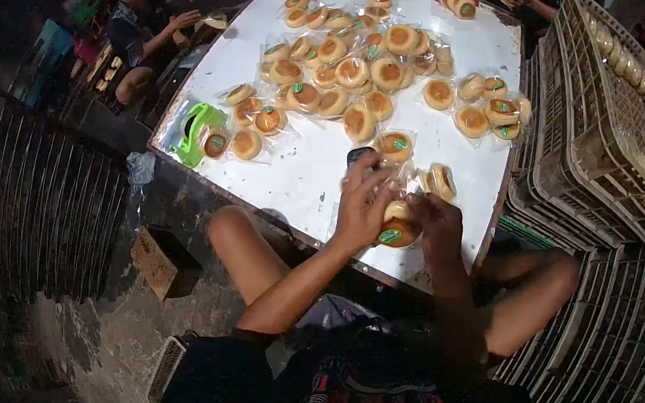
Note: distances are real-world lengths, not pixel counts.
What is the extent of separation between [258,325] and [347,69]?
24.56 inches

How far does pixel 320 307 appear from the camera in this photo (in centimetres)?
44.4

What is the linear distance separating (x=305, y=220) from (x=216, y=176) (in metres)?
0.305

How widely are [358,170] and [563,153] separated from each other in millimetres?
402

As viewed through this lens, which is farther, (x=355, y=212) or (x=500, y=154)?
(x=500, y=154)

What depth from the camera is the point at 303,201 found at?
658mm

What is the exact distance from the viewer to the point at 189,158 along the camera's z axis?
2.307 ft

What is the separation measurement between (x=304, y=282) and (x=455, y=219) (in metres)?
0.237

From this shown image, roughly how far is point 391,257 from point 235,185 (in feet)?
1.525

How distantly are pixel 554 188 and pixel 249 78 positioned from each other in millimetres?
898

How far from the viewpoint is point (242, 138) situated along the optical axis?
68.2 cm

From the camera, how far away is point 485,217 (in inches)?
21.23

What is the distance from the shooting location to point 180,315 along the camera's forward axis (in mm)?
894

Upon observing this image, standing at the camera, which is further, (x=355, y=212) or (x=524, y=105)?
(x=524, y=105)

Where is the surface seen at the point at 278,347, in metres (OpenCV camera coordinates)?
(-0.087, 0.281, 0.425)

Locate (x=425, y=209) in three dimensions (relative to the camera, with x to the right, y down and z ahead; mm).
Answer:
(143, 12, 334)

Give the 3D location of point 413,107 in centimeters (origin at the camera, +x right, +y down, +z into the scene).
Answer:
(24.8, -25.8, 63.3)

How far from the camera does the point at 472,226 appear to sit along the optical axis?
54.5cm

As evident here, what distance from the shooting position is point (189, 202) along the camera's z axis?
0.997 meters

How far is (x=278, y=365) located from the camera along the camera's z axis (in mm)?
426
